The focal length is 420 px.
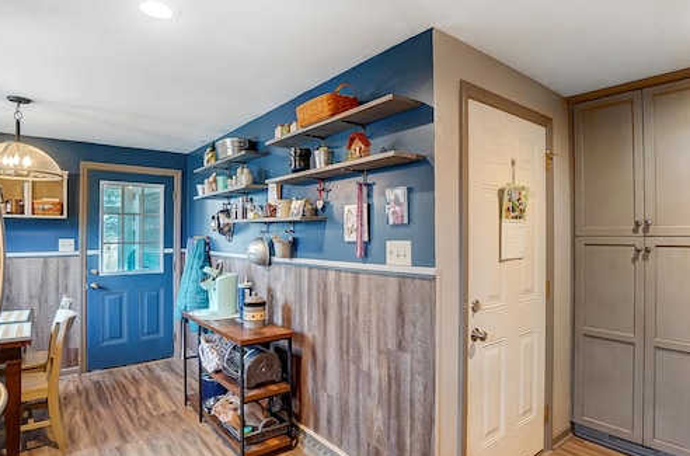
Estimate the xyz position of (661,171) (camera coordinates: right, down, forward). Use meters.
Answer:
(1.90, -0.34, 2.39)

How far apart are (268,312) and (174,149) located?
263 cm

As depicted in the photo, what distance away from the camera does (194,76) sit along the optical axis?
8.85 feet

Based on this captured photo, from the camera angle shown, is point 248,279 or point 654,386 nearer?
point 654,386

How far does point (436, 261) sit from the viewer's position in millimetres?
1925

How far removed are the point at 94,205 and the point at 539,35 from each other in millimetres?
4443

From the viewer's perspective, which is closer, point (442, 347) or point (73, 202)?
point (442, 347)

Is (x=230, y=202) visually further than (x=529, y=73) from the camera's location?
Yes

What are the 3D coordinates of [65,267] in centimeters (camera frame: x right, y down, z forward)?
(-278, 40, 453)

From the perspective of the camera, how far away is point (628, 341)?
98.7 inches

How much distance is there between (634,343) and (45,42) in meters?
3.67

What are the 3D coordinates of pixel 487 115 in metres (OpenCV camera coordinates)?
(0.76, -0.59, 2.21)

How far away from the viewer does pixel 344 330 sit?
8.06ft

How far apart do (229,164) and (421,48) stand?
7.72 feet

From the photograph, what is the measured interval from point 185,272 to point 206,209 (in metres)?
0.69

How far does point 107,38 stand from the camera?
2.21 meters

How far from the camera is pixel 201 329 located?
3.60 m

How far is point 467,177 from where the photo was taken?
2.06m

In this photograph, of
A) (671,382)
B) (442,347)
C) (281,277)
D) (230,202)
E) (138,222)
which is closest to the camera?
(442,347)

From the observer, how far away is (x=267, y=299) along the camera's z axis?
10.7 ft

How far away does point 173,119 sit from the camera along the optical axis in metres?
3.70

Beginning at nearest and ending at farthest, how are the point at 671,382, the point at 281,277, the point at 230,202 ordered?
the point at 671,382 → the point at 281,277 → the point at 230,202

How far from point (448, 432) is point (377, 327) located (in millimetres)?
610
